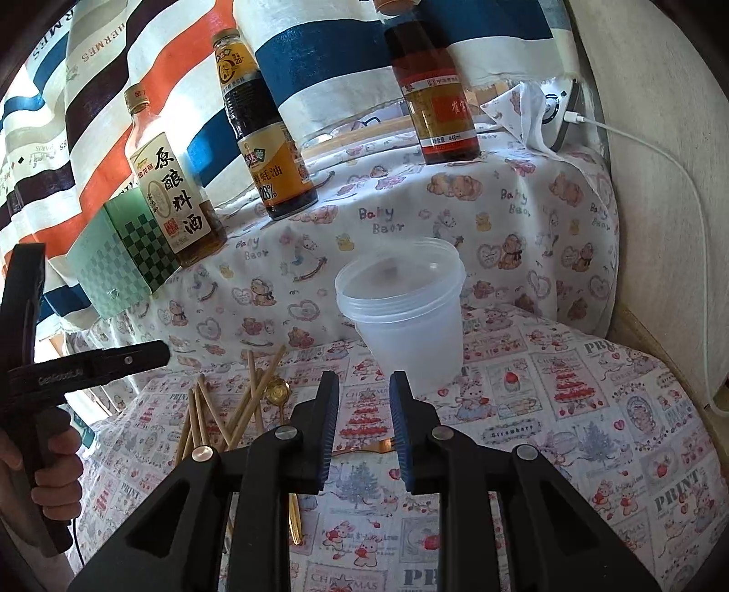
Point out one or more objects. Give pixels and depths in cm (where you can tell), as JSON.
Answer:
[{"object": "clear plastic cup", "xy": [406, 314]}, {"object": "green checked box", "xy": [123, 264]}, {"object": "bear cloth", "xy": [501, 205], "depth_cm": 22.7}]

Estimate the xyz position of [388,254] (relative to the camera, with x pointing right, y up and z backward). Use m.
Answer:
(0.022, 0.048, -0.254)

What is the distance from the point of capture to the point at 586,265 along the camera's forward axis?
0.817 ft

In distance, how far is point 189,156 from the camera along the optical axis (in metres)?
0.268

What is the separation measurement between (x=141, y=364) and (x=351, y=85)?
27.6 cm

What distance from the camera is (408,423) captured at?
8.5cm

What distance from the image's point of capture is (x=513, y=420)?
0.174 meters

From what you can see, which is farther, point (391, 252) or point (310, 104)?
point (391, 252)

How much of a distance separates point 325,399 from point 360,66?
10.82 inches

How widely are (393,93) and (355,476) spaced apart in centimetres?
35.4

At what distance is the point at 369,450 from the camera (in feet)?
0.638

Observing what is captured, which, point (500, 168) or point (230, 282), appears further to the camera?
point (230, 282)

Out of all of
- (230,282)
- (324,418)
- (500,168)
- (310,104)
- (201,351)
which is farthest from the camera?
(201,351)

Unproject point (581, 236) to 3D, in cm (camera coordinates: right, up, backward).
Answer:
(23.6, 7.7, -23.0)

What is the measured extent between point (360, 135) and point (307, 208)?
15.1 centimetres

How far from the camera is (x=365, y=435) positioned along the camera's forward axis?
210mm

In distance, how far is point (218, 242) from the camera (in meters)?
0.294

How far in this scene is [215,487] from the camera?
0.056 m
